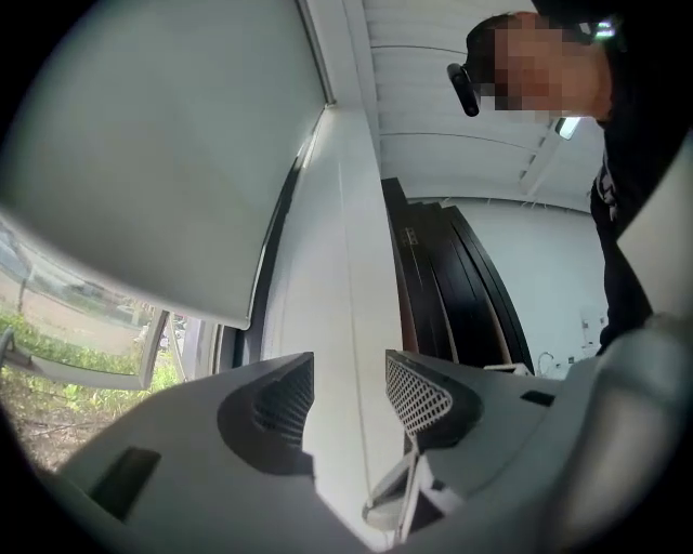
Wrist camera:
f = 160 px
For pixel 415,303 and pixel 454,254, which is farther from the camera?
Pixel 454,254 is the more distant one.

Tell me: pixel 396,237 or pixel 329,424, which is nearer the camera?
Pixel 329,424 is closest.

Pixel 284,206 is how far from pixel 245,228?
Looks like 0.145 meters.

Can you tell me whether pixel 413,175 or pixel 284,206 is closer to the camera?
The closer one is pixel 284,206.

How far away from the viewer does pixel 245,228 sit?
0.274 meters.

